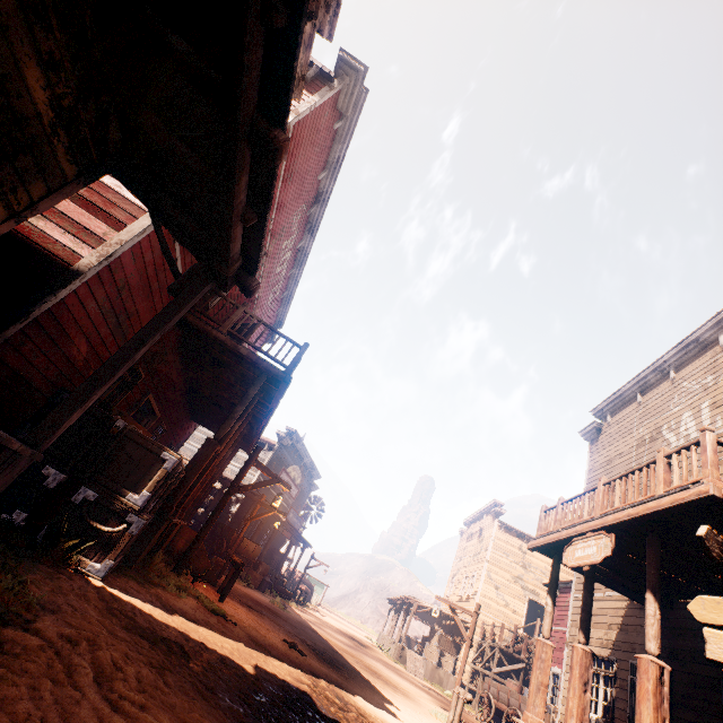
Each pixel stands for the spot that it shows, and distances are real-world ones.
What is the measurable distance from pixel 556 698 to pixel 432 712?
34.5 ft

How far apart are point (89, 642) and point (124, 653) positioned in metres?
0.34

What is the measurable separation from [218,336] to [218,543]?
1173 cm

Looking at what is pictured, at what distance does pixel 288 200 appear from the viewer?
1145 centimetres

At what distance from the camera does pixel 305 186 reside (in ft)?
39.9

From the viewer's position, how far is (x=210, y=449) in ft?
26.2

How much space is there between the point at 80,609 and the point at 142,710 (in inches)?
66.1

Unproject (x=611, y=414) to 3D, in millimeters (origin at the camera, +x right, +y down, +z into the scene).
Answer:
(10880, 2284, 15719)

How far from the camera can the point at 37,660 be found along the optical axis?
94.6 inches

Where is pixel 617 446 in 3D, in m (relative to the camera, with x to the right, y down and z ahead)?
(10.10, 3.37, 14.27)

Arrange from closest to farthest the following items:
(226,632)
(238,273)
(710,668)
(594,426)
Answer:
(238,273)
(226,632)
(710,668)
(594,426)

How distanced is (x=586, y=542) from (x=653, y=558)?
4.11 feet

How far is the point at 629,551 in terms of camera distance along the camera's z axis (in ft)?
25.3

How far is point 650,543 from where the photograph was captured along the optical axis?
6.73 meters

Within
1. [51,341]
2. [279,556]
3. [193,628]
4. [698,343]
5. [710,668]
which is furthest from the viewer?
[279,556]

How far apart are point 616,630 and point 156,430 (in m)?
16.0

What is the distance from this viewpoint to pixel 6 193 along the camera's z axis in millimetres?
3592

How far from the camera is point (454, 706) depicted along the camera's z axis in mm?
9711

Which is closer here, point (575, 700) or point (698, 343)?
point (575, 700)

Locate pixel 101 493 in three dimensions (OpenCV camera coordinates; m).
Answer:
(-3.67, 1.86, 5.10)

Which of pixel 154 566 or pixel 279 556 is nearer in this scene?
pixel 154 566

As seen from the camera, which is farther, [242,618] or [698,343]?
[698,343]

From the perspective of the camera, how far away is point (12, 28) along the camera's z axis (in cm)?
290
